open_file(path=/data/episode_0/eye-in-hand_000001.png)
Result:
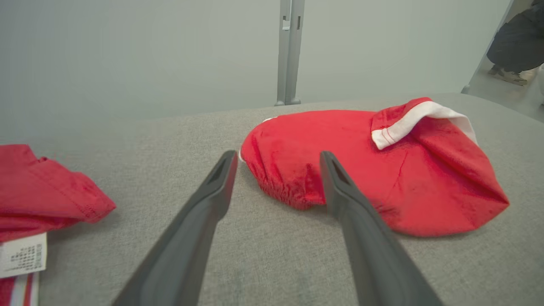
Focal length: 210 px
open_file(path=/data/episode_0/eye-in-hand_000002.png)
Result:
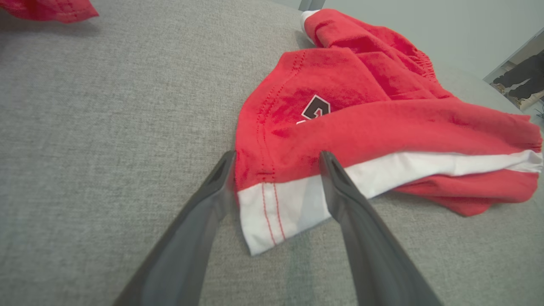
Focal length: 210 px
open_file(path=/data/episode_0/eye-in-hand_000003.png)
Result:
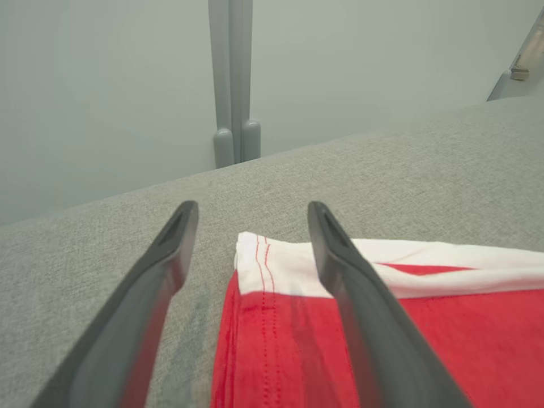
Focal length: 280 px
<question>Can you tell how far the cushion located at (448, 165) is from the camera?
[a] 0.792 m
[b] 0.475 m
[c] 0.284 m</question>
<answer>c</answer>
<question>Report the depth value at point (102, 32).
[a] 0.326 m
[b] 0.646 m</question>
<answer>a</answer>
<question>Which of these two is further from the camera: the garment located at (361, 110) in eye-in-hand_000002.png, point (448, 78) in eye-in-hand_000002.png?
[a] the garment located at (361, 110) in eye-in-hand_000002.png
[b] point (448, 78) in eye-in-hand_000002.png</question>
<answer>b</answer>
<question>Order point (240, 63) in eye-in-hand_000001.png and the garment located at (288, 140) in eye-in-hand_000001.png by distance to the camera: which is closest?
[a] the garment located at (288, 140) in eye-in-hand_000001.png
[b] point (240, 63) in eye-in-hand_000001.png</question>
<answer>a</answer>
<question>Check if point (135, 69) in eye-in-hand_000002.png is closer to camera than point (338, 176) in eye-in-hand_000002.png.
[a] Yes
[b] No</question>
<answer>b</answer>
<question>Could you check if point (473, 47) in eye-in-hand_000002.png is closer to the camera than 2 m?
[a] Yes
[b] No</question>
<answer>a</answer>
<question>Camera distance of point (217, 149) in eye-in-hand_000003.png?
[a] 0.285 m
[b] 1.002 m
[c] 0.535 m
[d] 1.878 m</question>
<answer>c</answer>
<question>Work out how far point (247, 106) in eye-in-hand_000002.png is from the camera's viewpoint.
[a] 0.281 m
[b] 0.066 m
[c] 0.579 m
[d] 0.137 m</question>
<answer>d</answer>
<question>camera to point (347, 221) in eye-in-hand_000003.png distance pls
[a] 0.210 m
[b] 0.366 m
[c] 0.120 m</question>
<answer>a</answer>
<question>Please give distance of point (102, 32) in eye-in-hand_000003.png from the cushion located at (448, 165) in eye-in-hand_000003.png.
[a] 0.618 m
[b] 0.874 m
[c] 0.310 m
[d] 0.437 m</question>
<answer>d</answer>
